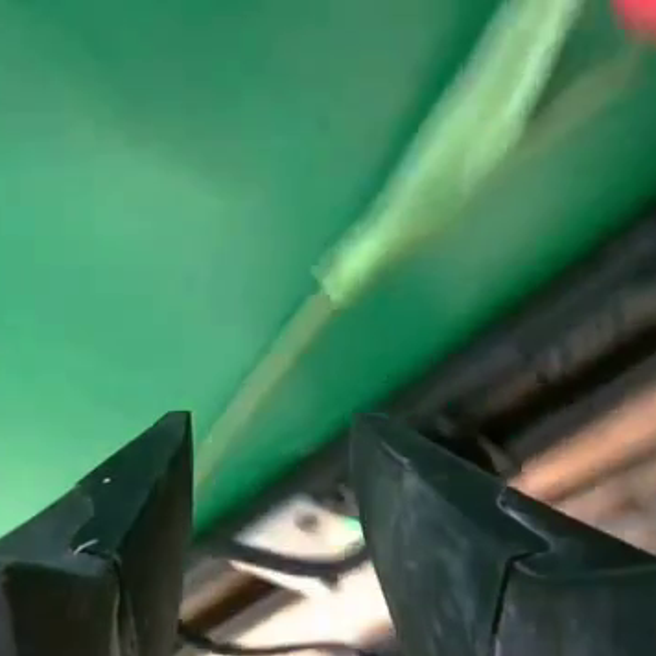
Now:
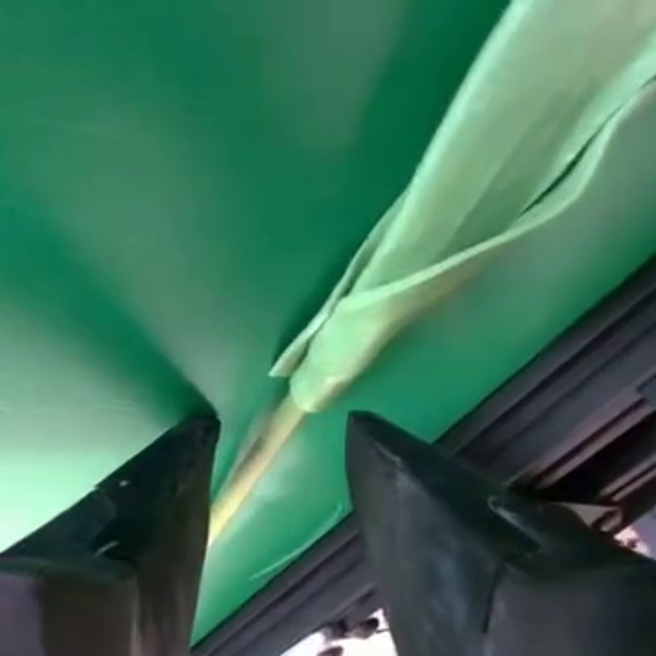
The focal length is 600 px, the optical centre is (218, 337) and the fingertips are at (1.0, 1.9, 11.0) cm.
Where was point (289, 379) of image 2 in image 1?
[321, 281]
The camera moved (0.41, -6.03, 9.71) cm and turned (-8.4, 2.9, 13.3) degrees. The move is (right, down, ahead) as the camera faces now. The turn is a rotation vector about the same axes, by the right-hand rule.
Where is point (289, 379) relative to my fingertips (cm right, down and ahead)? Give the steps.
Same point in image 1: (321, 281)
Lens distortion: small
Without the rotation = (321, 281) rotated by (8.4, -2.9, -13.3) degrees = (266, 172)
Shift in y = 172 - 379 = -207 px
Pixels from centre = 172 - 337 = -165 px
Depth = (focal length * move down - pixels from centre * move ahead) / shift = (600 * (-6.03) - (-165) * 9.71) / (-207) = (-3618 - (-1602.15)) / (-207) = -2015.85 / (-207) = 9.7 cm
Right of the camera = (x - centre x) * depth / focal length = (289 - 218) * 9.7 / 600 = 1.1 cm
Down from the camera = (y - centre y) * depth / focal length = (379 - 337) * 9.7 / 600 = 0.7 cm
Offset = (right, down, depth) - fingertips = (1.1, 0.7, 9.7) - (1.0, 1.9, 11.0) = (0.1, -1.2, -1.3) cm
Would the fingertips close on that exact spot? maybe
